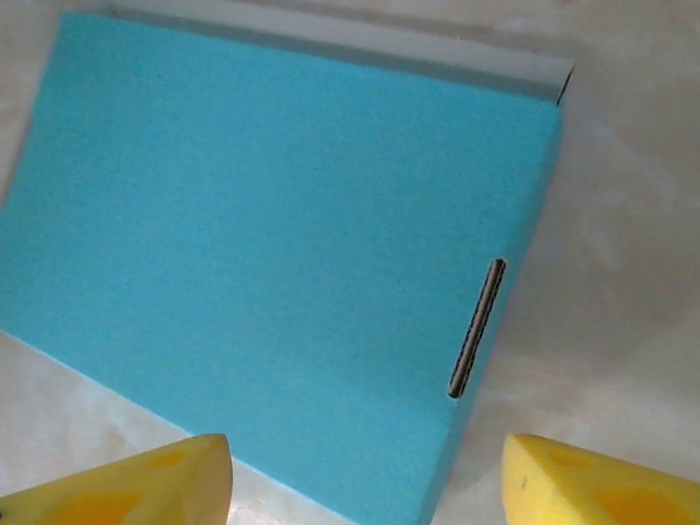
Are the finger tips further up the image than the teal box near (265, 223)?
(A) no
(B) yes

A

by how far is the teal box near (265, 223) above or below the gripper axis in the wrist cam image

1.8 cm up

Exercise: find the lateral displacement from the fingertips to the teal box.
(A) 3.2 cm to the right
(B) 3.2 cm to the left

B

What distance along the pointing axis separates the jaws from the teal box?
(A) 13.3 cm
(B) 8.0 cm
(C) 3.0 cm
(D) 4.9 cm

B

